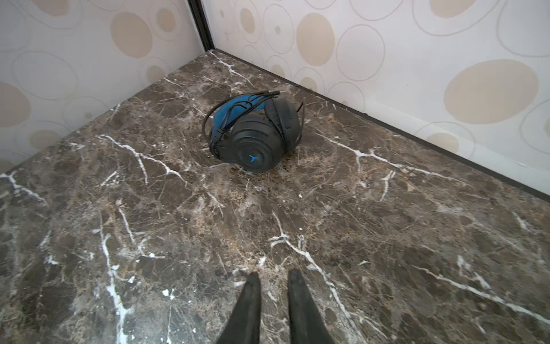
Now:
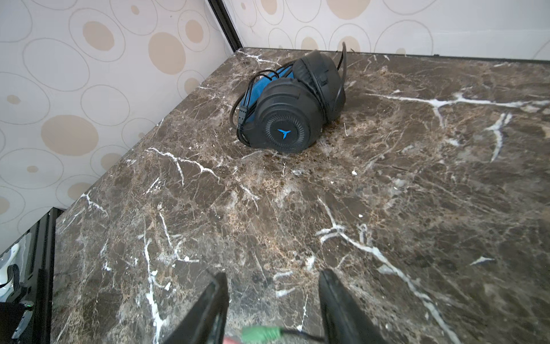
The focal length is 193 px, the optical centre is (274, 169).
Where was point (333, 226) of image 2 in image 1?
[281, 235]
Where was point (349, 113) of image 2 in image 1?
[302, 146]
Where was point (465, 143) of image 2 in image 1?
[369, 186]
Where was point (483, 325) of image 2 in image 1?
[357, 299]
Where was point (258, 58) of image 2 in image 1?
[230, 68]
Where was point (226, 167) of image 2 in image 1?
[194, 173]
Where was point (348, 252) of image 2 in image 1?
[289, 254]
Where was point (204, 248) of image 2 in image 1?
[170, 246]
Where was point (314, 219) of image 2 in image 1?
[268, 228]
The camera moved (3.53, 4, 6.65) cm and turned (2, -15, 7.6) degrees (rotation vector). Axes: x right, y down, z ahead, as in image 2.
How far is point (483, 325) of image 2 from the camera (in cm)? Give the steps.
In image 1: (357, 299)
Lens distortion: small, but non-square pixels can throw off triangulation
Depth by eye ≈ 15.0 cm
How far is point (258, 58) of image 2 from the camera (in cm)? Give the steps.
In image 1: (230, 68)
Lens distortion: small, but non-square pixels can throw off triangulation
Depth by eye ≈ 55.9 cm
